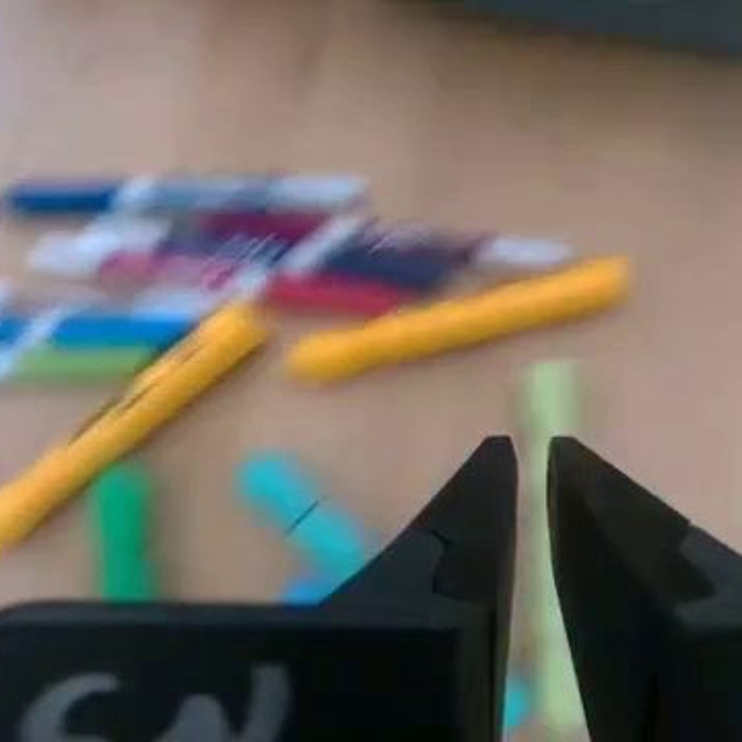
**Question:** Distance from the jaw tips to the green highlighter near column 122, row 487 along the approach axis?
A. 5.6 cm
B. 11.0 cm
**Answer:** B.

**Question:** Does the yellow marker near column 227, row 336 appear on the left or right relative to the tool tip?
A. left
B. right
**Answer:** A.

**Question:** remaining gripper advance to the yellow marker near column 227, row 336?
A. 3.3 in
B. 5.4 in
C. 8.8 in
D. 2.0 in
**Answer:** B.

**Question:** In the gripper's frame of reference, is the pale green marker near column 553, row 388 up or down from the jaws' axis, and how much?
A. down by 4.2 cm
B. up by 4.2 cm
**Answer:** A.

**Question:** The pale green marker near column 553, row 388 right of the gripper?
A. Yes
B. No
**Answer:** A.

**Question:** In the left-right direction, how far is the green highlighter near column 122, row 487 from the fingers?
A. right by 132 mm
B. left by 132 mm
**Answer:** B.

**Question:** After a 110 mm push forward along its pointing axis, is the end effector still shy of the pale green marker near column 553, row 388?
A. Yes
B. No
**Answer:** A.

